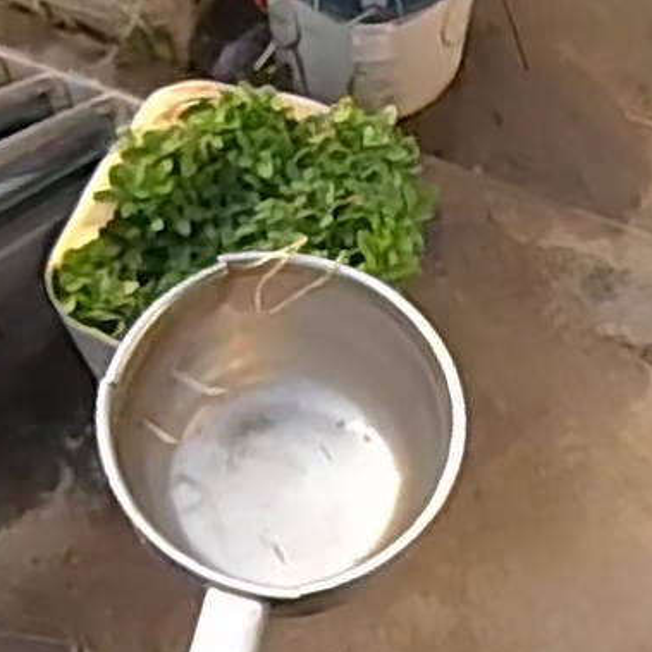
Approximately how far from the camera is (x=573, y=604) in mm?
1266

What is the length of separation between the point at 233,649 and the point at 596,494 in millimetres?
893

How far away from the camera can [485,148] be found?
161.1 cm

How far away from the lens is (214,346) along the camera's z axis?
1.919 feet

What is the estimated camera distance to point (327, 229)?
1.084m

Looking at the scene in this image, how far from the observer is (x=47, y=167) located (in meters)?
1.257

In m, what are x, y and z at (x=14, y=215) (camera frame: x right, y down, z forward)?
(-0.315, -0.110, 1.239)

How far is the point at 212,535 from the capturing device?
1.889 ft

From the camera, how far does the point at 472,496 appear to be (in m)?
1.296

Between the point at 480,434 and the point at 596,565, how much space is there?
7.47 inches

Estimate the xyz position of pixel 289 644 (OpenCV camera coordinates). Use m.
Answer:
(-0.038, 0.334, 1.237)

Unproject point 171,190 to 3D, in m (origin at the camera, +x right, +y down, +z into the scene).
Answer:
(-0.140, -0.123, 1.108)

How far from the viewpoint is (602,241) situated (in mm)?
1436

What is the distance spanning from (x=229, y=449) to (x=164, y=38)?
1050mm

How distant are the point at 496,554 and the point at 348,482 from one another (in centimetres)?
73.0

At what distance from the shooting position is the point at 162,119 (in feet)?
3.733
